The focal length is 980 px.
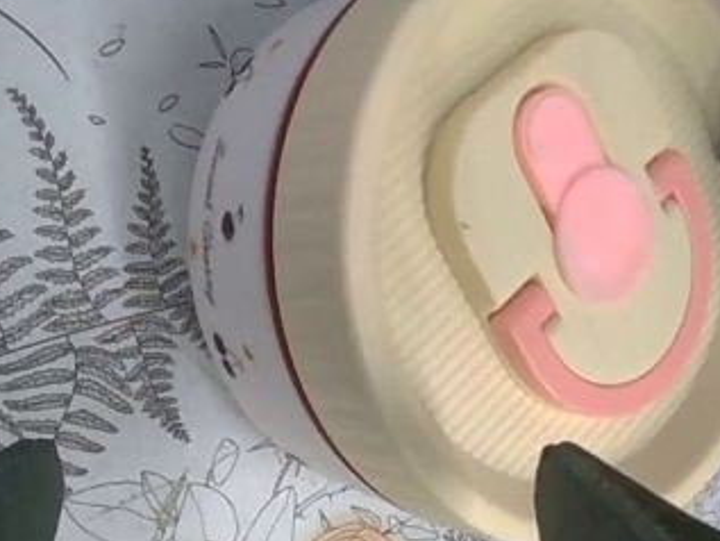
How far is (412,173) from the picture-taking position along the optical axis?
16.0 centimetres

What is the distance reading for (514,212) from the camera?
0.168 meters

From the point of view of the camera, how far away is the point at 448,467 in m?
0.160

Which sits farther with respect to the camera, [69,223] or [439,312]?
[69,223]

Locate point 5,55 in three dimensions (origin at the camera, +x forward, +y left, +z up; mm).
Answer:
(182, 66, 40)

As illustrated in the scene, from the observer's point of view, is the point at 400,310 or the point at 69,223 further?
the point at 69,223

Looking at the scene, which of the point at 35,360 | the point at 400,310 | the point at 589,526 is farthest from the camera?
the point at 35,360

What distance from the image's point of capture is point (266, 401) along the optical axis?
0.181 metres

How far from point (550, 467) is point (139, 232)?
98 millimetres

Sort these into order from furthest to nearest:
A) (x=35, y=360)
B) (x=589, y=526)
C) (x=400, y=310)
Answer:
(x=35, y=360) > (x=400, y=310) > (x=589, y=526)

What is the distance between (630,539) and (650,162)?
0.324 feet

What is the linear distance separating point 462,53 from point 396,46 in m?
0.015

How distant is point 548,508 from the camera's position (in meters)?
0.142

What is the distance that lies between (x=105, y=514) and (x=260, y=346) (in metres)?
0.054

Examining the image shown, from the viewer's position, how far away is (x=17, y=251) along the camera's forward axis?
183mm

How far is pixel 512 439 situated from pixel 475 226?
39mm

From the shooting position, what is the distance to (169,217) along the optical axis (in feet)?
0.659

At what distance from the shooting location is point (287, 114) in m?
0.162

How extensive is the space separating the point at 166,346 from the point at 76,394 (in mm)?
21

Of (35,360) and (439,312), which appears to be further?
(35,360)

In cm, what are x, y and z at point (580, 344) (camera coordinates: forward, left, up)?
(17.7, -3.9, -1.3)

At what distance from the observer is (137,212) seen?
197mm

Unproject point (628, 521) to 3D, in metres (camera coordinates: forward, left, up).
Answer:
(0.108, -0.030, -0.028)
